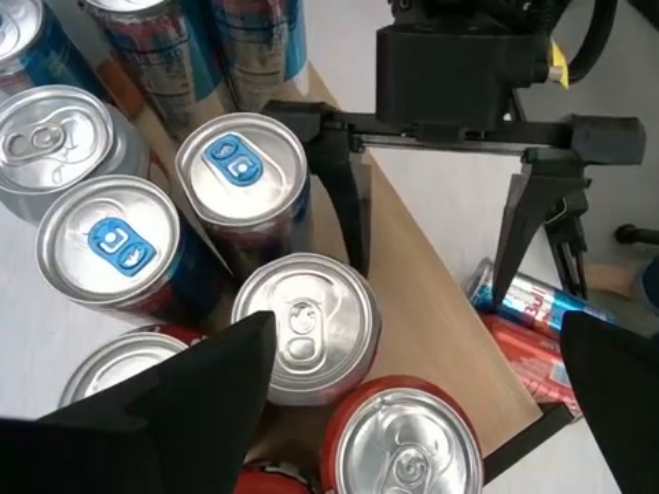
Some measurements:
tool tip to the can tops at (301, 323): 0.06 metres
